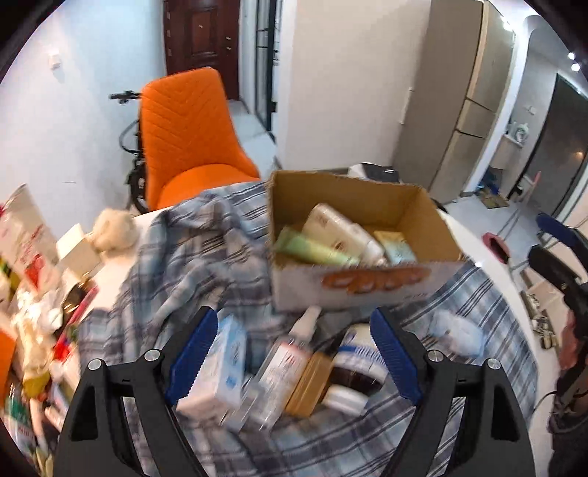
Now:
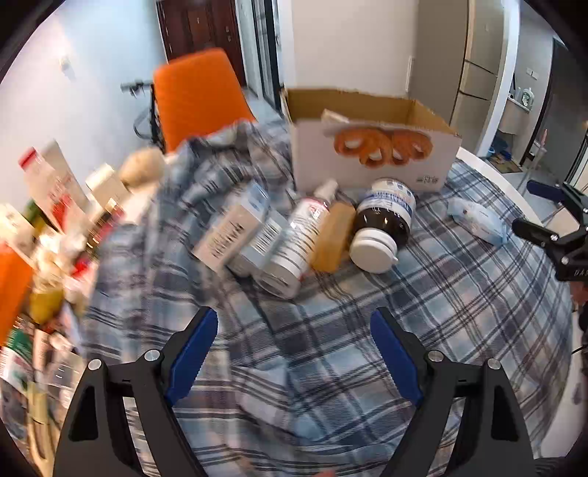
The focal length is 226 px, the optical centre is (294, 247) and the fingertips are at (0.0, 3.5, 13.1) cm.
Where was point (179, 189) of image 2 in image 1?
[151, 280]
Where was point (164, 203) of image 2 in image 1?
[136, 302]
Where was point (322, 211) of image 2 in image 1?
[300, 362]
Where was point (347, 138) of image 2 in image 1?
[337, 277]
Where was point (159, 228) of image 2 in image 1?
[134, 335]
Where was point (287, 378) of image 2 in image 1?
out of view
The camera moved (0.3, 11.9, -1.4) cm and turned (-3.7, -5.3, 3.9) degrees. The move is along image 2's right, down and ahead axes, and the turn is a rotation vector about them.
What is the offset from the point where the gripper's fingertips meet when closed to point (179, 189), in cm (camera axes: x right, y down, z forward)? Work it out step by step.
Match in image 1: (151, 280)
Lens distortion: too large to triangulate
Depth by eye: about 27.4 cm
Right of the camera: about -15.7 cm
Down from the camera: about -8.1 cm
From the fingertips = (right, down, depth) - fingertips = (-15.7, -8.1, 27.4) - (0.0, 3.5, 13.1) = (-15.7, -11.6, 14.3) cm
Would the fingertips close on that exact spot? no
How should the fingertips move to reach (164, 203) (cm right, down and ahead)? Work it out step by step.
Match in image 1: (136, 302)
Lens distortion: too large to triangulate
Depth by eye: about 24.6 cm
Right of the camera: about -16.2 cm
Down from the camera: about -5.6 cm
From the fingertips = (right, down, depth) - fingertips = (-16.2, -5.6, 24.6) - (0.0, 3.5, 13.1) = (-16.2, -9.1, 11.5) cm
Would the fingertips close on that exact spot? no
